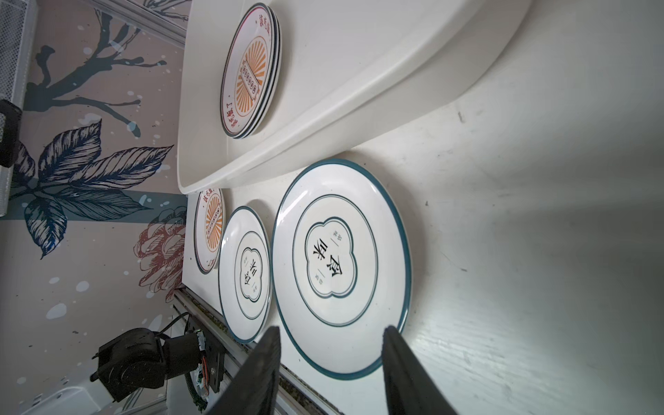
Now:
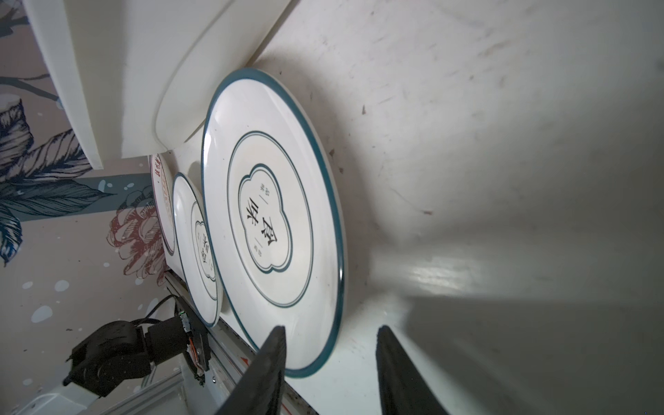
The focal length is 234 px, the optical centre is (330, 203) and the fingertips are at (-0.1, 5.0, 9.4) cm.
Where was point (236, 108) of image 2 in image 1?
[324, 177]
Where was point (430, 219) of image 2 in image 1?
[465, 274]
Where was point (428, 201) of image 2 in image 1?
[464, 263]
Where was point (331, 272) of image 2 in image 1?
[392, 300]
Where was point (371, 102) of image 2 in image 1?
[432, 200]
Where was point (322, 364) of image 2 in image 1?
[369, 372]
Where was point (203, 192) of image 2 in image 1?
[274, 227]
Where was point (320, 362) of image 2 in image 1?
[368, 371]
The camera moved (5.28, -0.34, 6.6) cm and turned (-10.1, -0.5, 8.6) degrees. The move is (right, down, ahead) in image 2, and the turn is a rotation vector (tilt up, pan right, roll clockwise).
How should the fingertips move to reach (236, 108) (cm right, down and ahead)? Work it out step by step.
Match in image 1: (324, 177)
Lens distortion: small
With the camera's turn undone = (324, 177) rotated by (10.1, 0.5, -8.6) degrees = (319, 135)
Disparity in x = 319 - 236 = 83 px
Pixels from centre = 319 - 330 = -11 px
Depth = (focal length · move right - pixels from centre · move ahead) / disparity = (234 · 5.28 - (-11) · 6.6) / 83 = (1235.52 - (-72.6)) / 83 = 1308.12 / 83 = 15.8 cm
Right of the camera ≈ -6.4 cm
Down from the camera ≈ -6.1 cm
Offset = (right, down, depth) - fingertips = (-6.4, -6.1, 15.8) - (-0.1, 5.0, 9.4) = (-6.3, -11.1, 6.4) cm
Between the fingers? no
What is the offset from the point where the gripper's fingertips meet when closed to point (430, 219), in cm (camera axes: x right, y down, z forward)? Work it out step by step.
Match in image 1: (465, 274)
Lens distortion: small
With the camera's turn undone = (465, 274) rotated by (10.1, 0.5, -8.6) degrees = (470, 211)
Disparity in x = 470 - 430 = 40 px
Pixels from centre = 470 - 330 = 140 px
Depth = (focal length · move right - pixels from centre · move ahead) / disparity = (234 · 5.28 - 140 · 6.6) / 40 = (1235.52 - 924) / 40 = 311.52 / 40 = 7.8 cm
Right of the camera = (x - centre x) · depth / focal length = (430 - 330) · 7.8 / 234 = 3.3 cm
Down from the camera = (y - centre y) · depth / focal length = (219 - 203) · 7.8 / 234 = 0.5 cm
Offset = (right, down, depth) - fingertips = (3.3, 0.5, 7.8) - (-0.1, 5.0, 9.4) = (3.4, -4.5, -1.6) cm
Between the fingers? no
